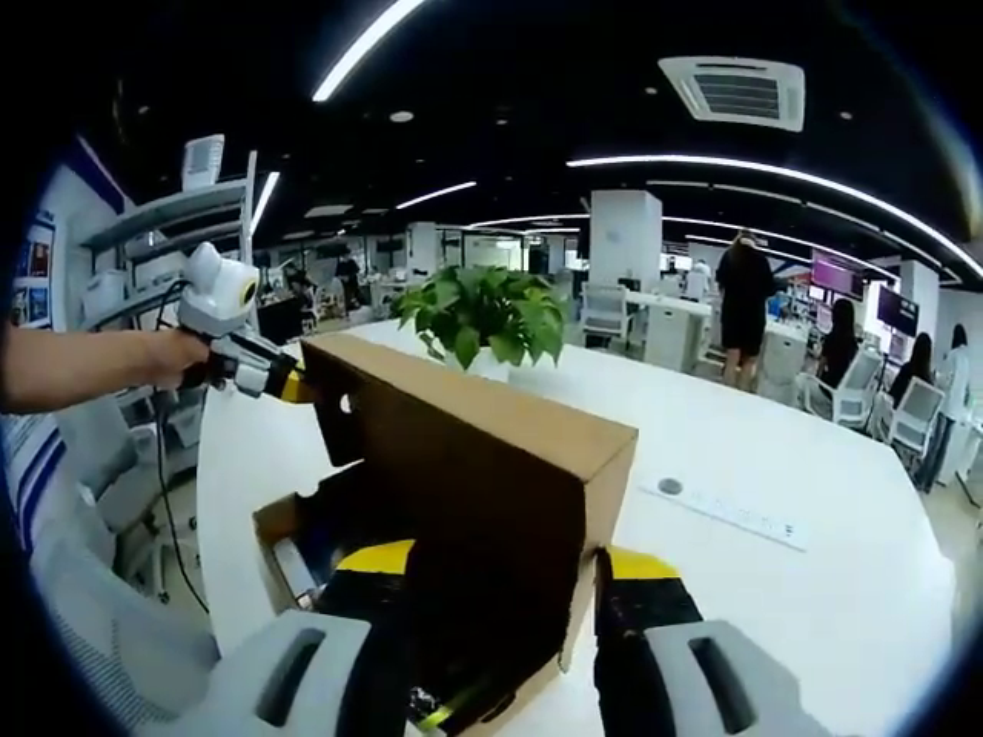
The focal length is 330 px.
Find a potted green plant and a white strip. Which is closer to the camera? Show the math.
Potted green plant: at (483, 315), depth ≈ 61.1 cm
White strip: at (722, 507), depth ≈ 38.0 cm
Comparison: 38.0 < 61.1
Closer: white strip
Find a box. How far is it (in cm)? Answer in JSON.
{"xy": [275, 530], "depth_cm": 27.0}
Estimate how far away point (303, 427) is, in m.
0.60
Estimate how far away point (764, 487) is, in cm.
40.4
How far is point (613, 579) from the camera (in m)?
0.08
